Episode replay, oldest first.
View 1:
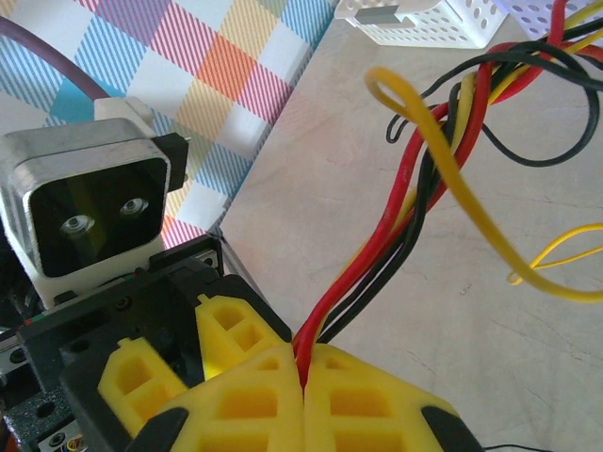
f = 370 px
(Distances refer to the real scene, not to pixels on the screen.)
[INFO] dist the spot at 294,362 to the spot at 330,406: 1.6 cm.
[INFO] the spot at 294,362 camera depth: 8.2 cm.
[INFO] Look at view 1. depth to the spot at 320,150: 55.2 cm.
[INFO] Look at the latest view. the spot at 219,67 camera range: 68.3 cm.
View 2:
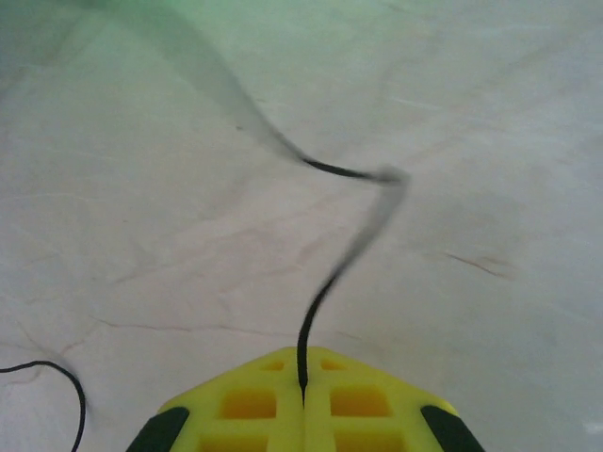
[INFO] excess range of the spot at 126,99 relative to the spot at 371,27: 3.5 cm.
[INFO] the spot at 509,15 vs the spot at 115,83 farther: The spot at 115,83.
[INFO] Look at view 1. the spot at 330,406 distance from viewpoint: 6.8 cm.
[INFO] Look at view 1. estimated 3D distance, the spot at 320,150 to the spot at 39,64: 45.7 cm.
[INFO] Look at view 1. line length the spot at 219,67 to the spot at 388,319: 55.8 cm.
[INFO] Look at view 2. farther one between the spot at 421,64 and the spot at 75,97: The spot at 75,97.
